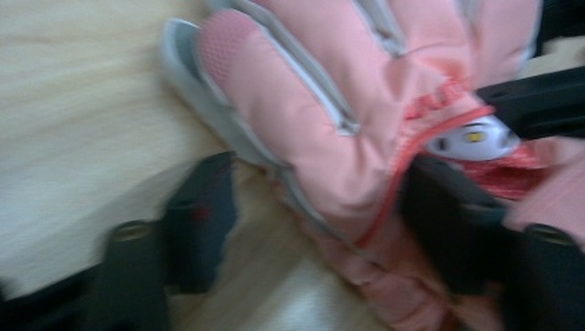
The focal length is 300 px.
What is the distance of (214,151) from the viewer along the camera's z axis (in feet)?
0.377

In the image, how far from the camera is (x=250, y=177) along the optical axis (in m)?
0.115

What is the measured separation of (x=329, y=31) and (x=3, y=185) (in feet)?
0.361

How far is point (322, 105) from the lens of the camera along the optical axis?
92 mm

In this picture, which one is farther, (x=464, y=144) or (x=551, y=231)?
(x=464, y=144)

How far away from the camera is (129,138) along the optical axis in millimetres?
107

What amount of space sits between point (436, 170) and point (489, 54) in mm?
54

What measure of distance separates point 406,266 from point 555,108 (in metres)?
0.059

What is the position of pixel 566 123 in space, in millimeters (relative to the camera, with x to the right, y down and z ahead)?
(74, -12, 81)

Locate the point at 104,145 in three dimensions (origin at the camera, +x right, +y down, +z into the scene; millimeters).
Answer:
(-65, -7, 103)

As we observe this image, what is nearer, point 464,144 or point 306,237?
point 464,144

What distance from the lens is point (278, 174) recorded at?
98 mm

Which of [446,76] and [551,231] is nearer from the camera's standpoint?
[551,231]

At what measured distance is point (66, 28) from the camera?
4.36 inches

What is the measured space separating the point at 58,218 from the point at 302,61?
0.297 feet

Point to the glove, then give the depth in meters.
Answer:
(331, 104), 0.095 meters

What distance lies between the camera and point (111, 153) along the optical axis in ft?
0.338

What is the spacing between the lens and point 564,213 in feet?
0.255
